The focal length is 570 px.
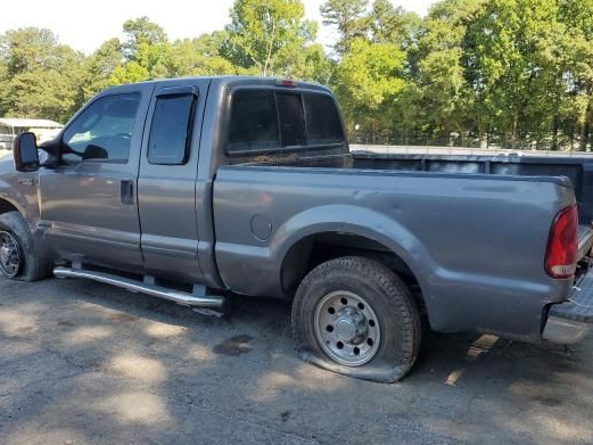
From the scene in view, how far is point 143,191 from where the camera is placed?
4605 mm

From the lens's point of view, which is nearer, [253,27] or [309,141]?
[309,141]

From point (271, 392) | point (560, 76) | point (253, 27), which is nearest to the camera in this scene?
point (271, 392)

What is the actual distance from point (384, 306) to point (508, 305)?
78 cm

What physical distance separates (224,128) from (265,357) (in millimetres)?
1738

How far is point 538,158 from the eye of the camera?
474cm

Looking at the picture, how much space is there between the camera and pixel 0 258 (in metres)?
6.31

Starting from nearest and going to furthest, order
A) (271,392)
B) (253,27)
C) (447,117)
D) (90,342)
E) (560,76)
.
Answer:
1. (271,392)
2. (90,342)
3. (560,76)
4. (447,117)
5. (253,27)

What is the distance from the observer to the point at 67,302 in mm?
5539

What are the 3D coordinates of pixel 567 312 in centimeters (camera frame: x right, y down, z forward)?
(147, 49, 306)

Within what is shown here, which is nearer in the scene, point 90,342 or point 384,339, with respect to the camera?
point 384,339

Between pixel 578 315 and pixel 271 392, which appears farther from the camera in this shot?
pixel 271 392

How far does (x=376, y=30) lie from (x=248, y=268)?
66.4m

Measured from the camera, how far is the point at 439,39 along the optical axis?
47.1 metres

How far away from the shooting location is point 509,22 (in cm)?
4294

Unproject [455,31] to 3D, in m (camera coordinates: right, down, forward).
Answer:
(13.08, -15.69, 46.84)

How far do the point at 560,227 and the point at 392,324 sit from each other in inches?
47.0

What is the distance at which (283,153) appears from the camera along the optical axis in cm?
494

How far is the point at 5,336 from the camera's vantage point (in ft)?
15.4

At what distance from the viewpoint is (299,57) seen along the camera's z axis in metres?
64.5

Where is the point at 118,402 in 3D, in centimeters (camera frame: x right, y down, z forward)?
(-110, 112, 357)

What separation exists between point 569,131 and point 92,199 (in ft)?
157

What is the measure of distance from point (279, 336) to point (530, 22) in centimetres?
4420
